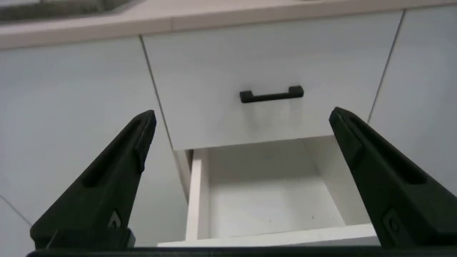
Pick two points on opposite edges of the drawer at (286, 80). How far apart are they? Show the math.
True size ≈ 35.8 cm
Edges: (158, 93), (382, 71)
Size in pixels = √((382 − 158)² + (93 − 71)²) = 225 px
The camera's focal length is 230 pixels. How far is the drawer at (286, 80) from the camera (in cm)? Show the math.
Distance from the camera = focal length × true size / size in pixels = 230 × 35.8 / 225 = 36.6 cm
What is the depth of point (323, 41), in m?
0.336
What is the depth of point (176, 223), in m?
0.554
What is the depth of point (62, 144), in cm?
40.5
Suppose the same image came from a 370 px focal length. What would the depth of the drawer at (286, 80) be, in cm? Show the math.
Distance from the camera = focal length × true size / size in pixels = 370 × 35.8 / 225 = 58.9 cm
